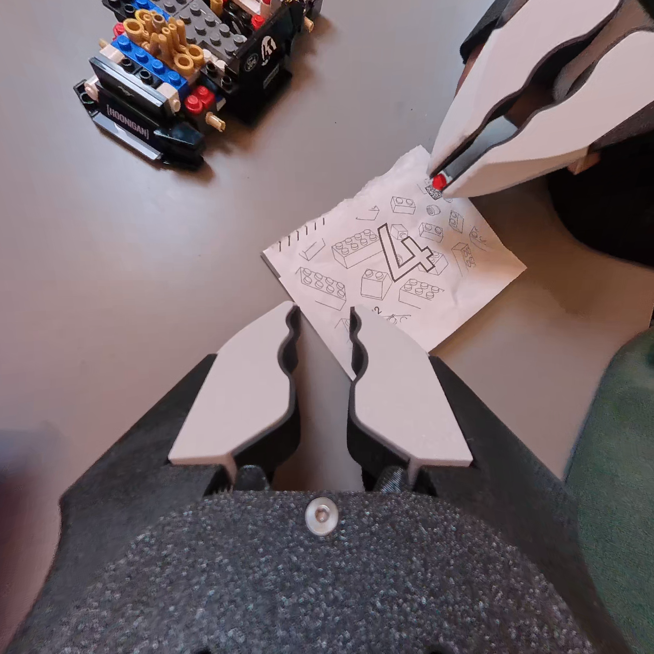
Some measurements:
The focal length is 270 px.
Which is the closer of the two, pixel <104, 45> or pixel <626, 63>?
pixel <626, 63>
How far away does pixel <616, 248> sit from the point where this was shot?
21.5 cm
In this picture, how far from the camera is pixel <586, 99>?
11.1 cm
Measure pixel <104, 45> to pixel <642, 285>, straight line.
39.0 cm
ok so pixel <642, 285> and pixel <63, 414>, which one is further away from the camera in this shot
pixel <642, 285>
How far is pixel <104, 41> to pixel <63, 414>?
17.5 cm
